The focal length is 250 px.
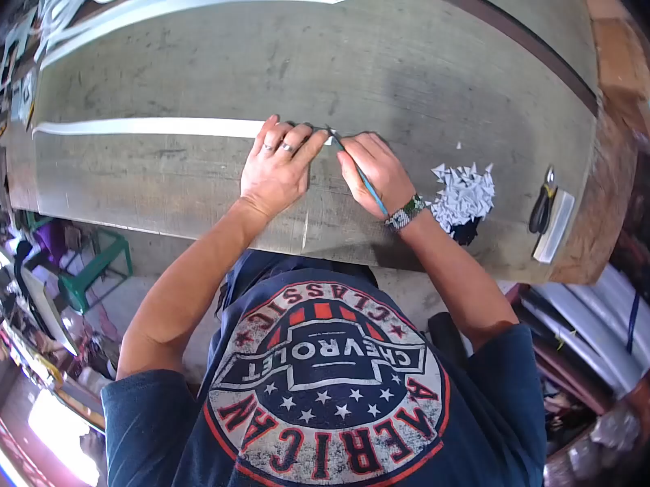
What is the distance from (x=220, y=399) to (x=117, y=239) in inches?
66.82

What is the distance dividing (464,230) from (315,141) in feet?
1.032

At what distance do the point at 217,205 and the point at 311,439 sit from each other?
36.4 centimetres

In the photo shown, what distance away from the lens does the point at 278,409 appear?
0.157 m

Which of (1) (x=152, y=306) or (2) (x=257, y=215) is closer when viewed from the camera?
(1) (x=152, y=306)

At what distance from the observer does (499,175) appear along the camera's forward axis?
0.374 m

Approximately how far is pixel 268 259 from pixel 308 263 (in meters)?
0.083

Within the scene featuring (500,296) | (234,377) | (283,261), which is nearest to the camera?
(234,377)

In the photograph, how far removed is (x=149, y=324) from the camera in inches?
7.88

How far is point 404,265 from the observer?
44.7 centimetres

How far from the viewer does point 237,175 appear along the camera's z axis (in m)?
0.368

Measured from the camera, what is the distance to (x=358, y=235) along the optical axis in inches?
16.60

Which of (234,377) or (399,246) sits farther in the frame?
(399,246)

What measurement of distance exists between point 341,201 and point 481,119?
29.0 centimetres

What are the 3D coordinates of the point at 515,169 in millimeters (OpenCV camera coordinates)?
(370, -142, 364)

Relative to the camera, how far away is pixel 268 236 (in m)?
0.417

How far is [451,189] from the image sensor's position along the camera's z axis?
1.258 ft

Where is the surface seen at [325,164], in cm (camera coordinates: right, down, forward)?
(0.1, -12.1, 37.1)

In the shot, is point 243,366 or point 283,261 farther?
point 283,261

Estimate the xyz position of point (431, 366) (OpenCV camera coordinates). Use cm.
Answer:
(11.5, 13.2, 22.8)

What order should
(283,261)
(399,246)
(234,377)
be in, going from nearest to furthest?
(234,377)
(399,246)
(283,261)

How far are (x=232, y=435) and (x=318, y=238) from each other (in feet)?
1.071

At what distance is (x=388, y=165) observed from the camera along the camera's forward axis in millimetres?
299
